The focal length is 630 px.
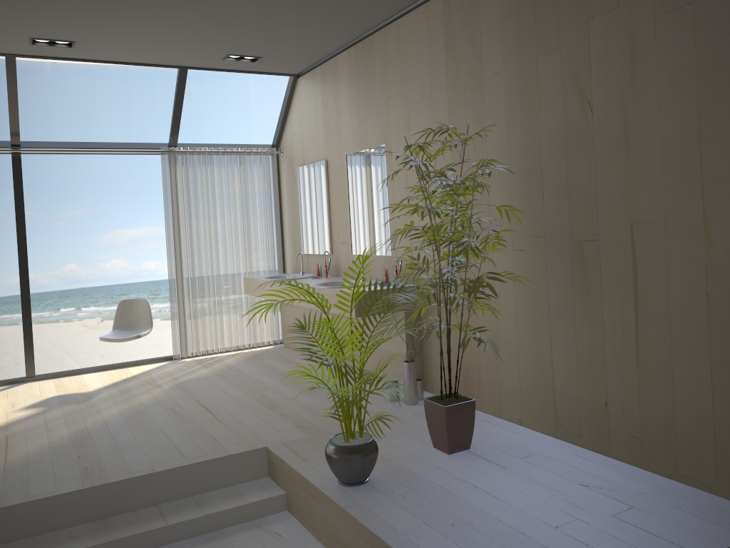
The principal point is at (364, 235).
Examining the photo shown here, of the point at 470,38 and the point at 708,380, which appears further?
the point at 470,38

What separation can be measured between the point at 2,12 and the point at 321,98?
260 centimetres

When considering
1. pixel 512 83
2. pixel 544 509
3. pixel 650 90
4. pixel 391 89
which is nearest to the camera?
pixel 544 509

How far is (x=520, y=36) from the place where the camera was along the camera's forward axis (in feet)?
11.6

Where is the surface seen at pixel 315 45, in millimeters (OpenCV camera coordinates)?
(-414, -1594, 5276)

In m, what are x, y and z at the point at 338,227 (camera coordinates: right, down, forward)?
(-0.24, -0.08, 5.67)

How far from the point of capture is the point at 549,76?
336cm

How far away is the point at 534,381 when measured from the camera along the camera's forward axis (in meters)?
3.60

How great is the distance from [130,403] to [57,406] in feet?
1.85

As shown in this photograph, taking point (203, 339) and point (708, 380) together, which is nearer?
point (708, 380)

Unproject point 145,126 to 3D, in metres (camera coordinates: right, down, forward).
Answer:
(-5.50, -2.74, 15.83)

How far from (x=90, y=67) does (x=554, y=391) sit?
15.0 m

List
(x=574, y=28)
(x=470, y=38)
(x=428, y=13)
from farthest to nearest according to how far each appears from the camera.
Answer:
(x=428, y=13) > (x=470, y=38) > (x=574, y=28)

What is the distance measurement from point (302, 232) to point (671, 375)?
407cm

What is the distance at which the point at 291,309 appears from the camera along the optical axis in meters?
6.41

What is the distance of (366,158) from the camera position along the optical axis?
16.9 feet

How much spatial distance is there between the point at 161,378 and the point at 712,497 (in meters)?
4.30

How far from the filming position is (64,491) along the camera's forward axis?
311 cm

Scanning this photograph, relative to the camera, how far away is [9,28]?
4443mm

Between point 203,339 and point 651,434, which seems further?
point 203,339

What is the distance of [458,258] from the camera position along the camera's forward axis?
3.36m

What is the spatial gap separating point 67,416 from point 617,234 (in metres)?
3.84

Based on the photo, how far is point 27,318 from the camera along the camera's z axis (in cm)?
566
